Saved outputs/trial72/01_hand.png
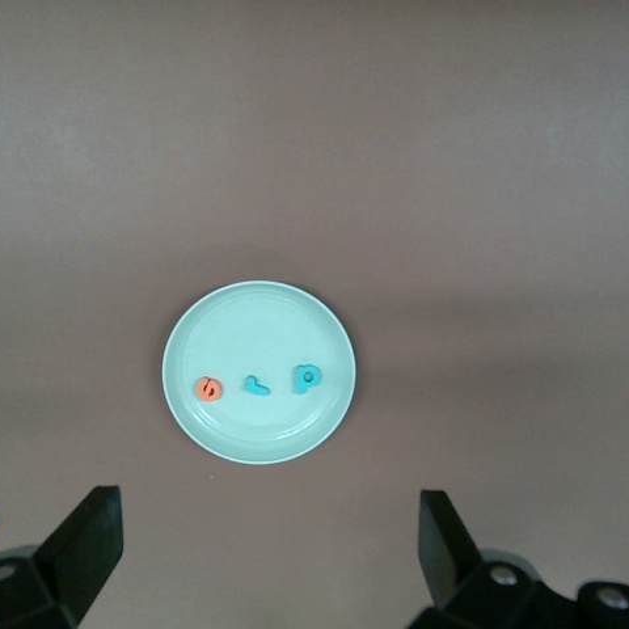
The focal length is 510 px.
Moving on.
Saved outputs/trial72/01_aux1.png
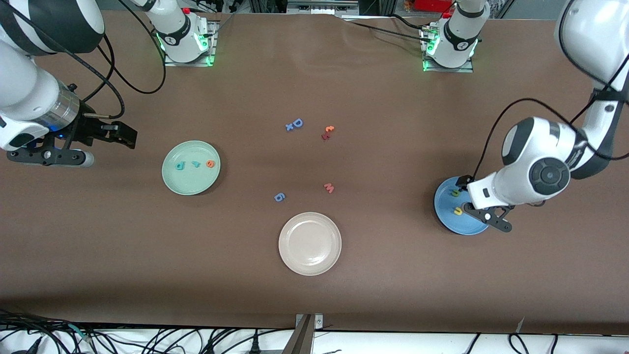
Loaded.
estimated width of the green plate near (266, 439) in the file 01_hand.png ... 7.8 in
